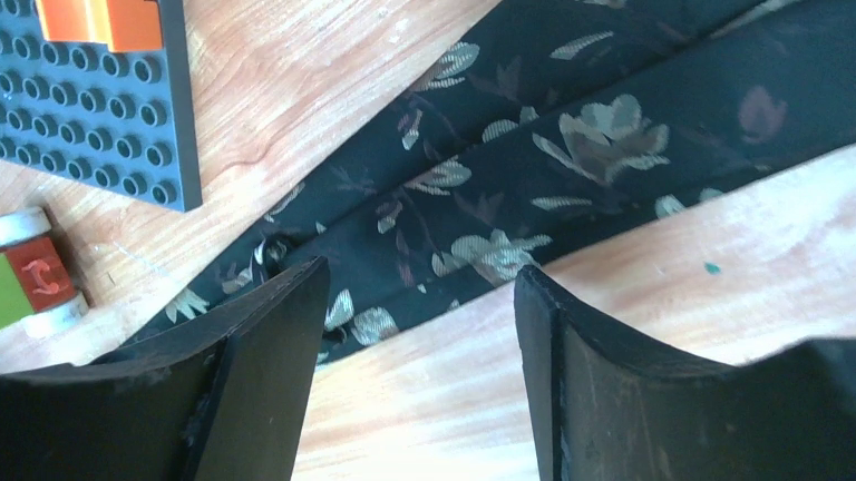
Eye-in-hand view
> After spinning the image a half circle, would the orange arch brick located at (96, 10) lie left or right of centre?
[1] right
[2] left
[1] right
> Looking at a transparency of this image from its reverse side, is the orange arch brick located at (96, 10) to the left or right?
[1] left
[2] right
[2] right
